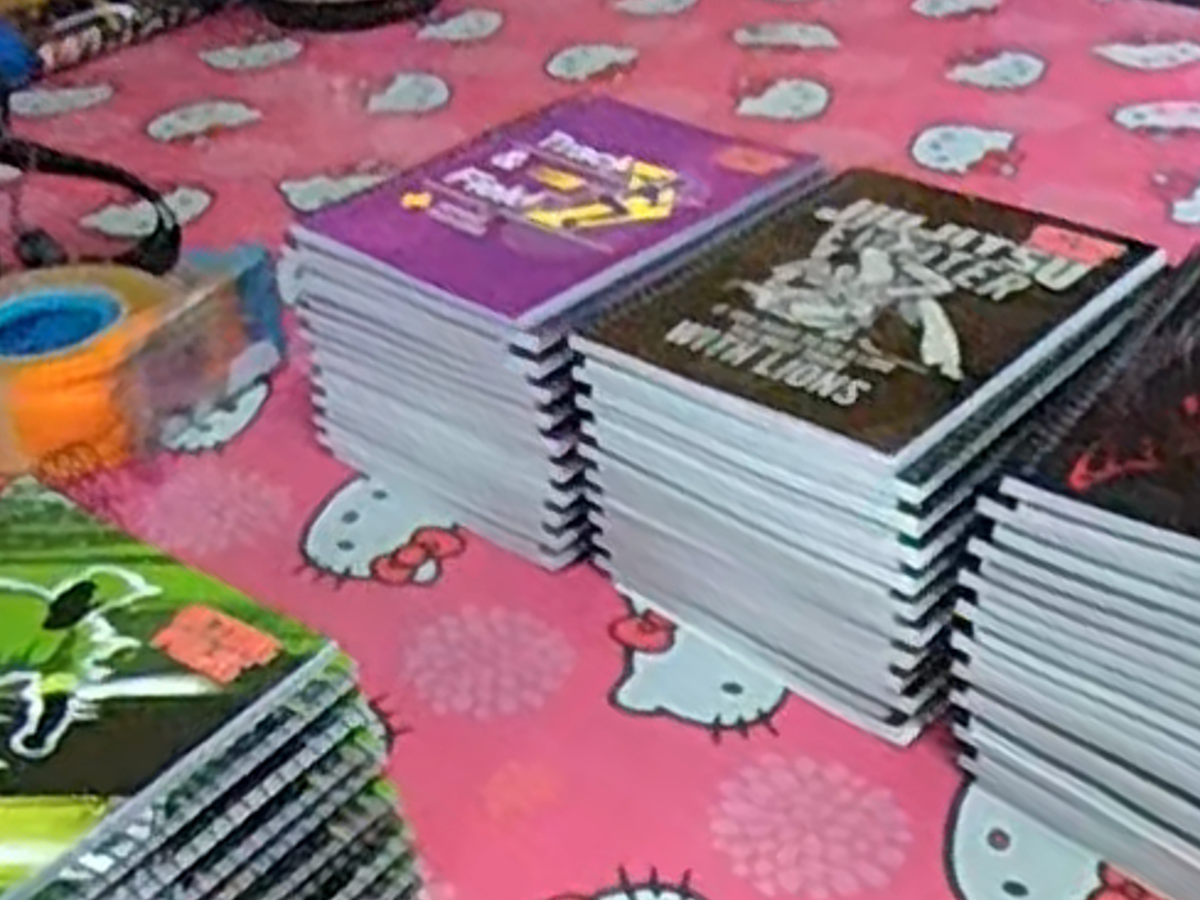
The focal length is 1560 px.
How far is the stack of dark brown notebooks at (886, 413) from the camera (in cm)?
63.5
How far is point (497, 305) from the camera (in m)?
0.666
